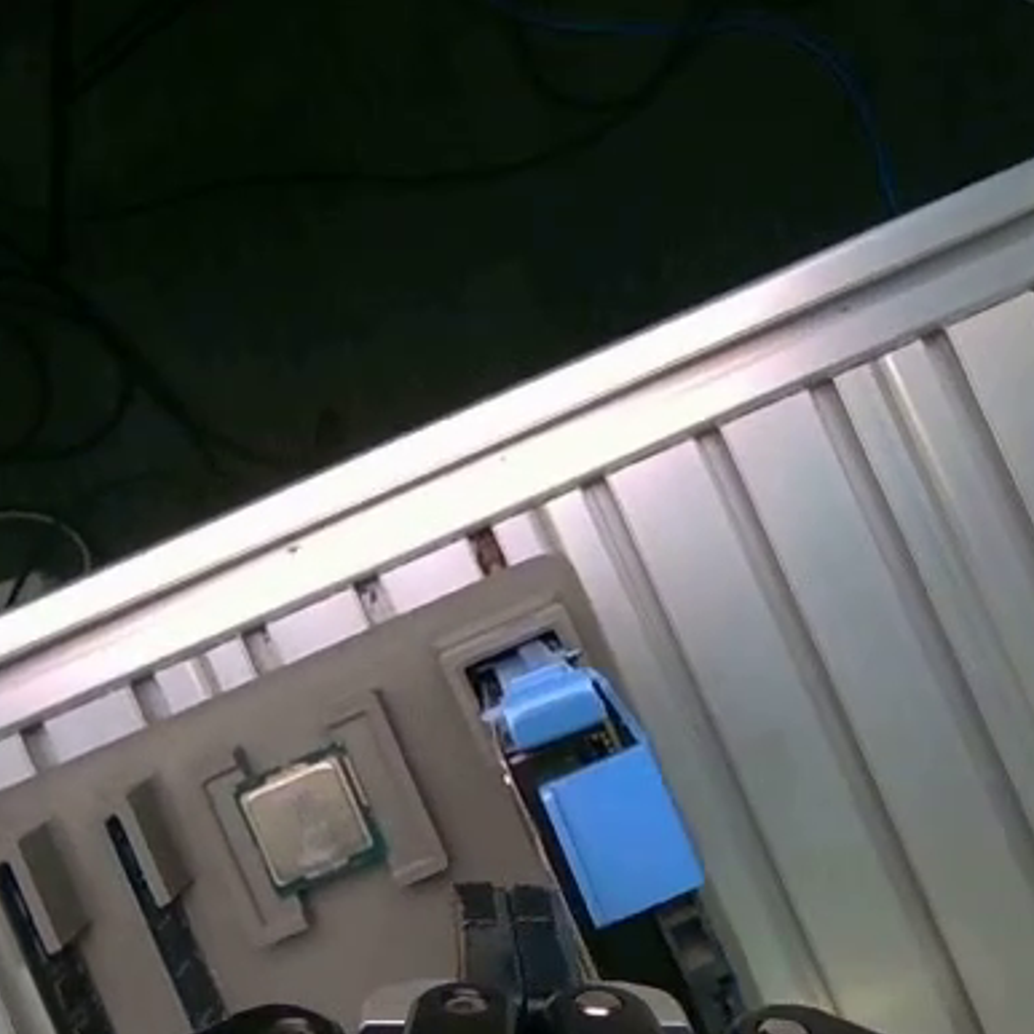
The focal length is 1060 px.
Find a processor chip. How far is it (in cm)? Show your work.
Location: (306, 815)
Endpoints: (285, 766), (330, 875)
Span in the image = sqrt((330 - 285)**2 + (875 - 766)**2) = 118 px
Real span ~ 3.6 cm
Depth = focal length * real span / span in the image = 1060 * 3.6 / 118 = 32.3 cm
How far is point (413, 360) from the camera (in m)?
1.186
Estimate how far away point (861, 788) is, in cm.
33.8
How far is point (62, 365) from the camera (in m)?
1.200
